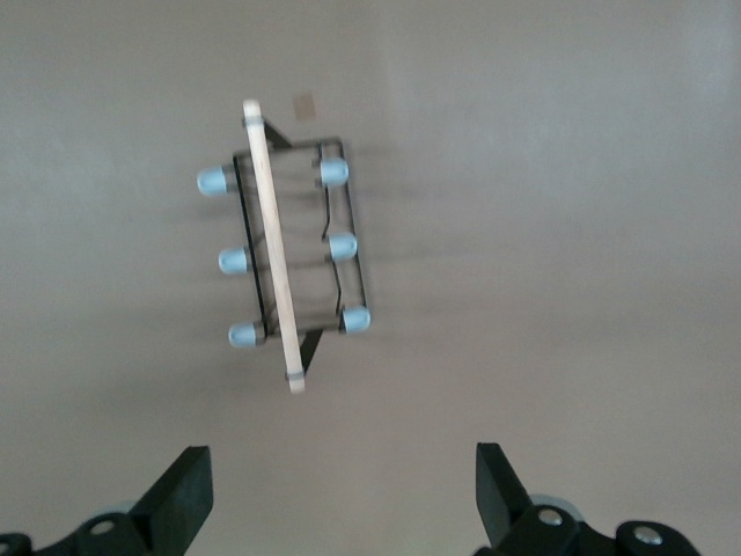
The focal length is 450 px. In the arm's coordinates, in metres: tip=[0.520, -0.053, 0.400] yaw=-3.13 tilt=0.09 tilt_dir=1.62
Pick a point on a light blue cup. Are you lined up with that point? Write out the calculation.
Light blue cup: pixel (332, 168)
Spot straight below the gripper: (364, 276)
Error right in the image ≈ -0.023 m
Error up in the image ≈ 0.121 m
Image right, in the arm's axes = (cos(yaw), sin(yaw)) = (cos(-3.13), sin(-3.13)) = (-1.000, -0.012)
Image up, in the arm's axes = (-sin(yaw), cos(yaw)) = (0.012, -1.000)
Move = error right * image right + error up * image up = -0.023 * (-1.000, -0.012) + 0.121 * (0.012, -1.000) = (0.024, -0.121) m
Goal = tip + move = (0.520, -0.053) + (0.024, -0.121) = (0.544, -0.174) m
Length of the move = sqrt(0.024^2 + (-0.121)^2) = 0.123 m
Lined up (within 0.02 m)? 0.123 >= 0.02, so no
